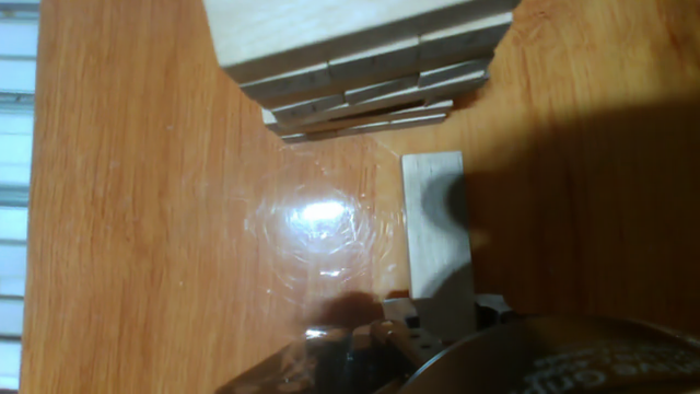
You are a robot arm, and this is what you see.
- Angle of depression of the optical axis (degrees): 86 degrees
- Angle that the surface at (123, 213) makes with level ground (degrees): 0 degrees
